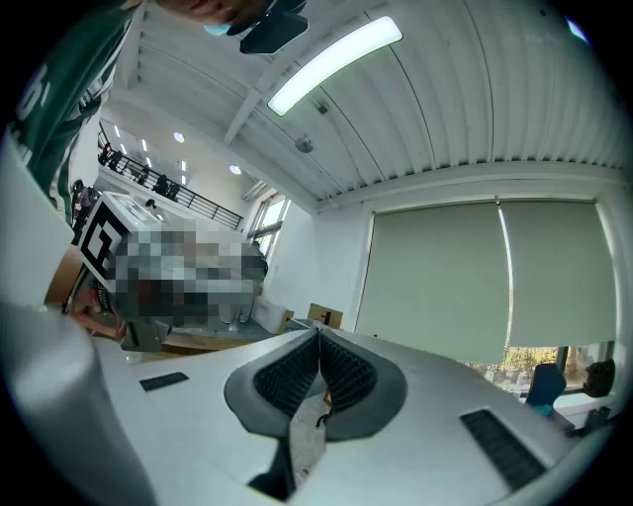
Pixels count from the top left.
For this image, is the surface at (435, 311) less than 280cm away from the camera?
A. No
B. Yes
B

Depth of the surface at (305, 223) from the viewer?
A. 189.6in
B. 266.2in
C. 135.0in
C

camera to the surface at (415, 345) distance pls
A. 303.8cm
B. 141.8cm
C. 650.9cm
B

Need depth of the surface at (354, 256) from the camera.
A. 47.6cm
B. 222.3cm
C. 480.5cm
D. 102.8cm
B

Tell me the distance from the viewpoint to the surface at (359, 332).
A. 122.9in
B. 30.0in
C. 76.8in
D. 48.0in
C

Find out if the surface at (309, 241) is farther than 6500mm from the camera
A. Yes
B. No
B

